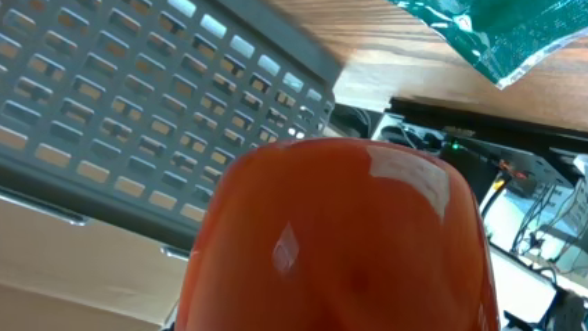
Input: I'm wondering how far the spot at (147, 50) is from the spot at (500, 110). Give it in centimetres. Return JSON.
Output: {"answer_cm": 32.7}
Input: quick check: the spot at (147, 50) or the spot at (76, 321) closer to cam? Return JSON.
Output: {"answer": "spot at (147, 50)"}
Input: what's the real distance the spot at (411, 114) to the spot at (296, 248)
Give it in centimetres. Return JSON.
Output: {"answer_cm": 48.0}
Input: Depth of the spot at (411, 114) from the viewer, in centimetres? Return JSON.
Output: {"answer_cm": 52.5}
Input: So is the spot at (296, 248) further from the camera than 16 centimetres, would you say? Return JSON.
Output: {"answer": false}
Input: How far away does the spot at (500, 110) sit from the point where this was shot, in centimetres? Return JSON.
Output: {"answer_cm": 38.7}
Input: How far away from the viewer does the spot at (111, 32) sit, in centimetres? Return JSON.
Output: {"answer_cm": 41.6}
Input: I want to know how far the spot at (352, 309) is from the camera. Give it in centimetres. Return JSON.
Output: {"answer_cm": 6.8}
